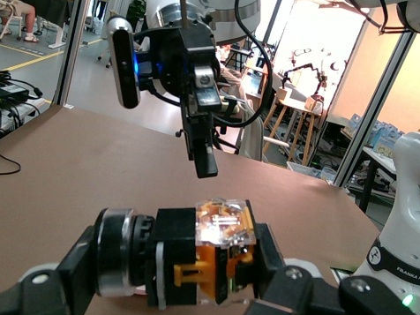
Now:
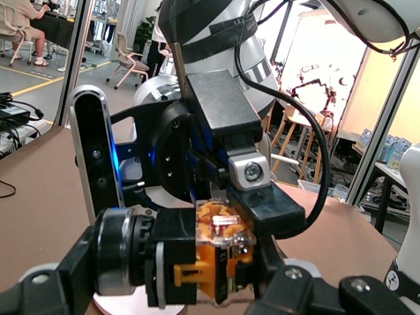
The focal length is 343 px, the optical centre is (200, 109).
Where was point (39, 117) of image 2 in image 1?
[38, 96]
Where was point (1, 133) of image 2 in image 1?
[2, 111]
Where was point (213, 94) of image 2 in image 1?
moved
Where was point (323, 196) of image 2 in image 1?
moved
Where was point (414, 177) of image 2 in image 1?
[401, 162]
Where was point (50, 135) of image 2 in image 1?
[49, 114]
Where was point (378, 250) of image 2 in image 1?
[363, 229]
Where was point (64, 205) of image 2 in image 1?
[68, 182]
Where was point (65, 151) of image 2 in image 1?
[65, 129]
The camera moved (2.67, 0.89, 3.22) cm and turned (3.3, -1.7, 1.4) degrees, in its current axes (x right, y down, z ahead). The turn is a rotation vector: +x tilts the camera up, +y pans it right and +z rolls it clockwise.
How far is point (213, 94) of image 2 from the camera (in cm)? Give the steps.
Match in image 1: it moved, so can't triangulate
Depth by eye ≈ 20.4 cm
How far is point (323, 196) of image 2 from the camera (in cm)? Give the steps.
Match in image 1: it moved, so can't triangulate
Depth by eye ≈ 26.6 cm
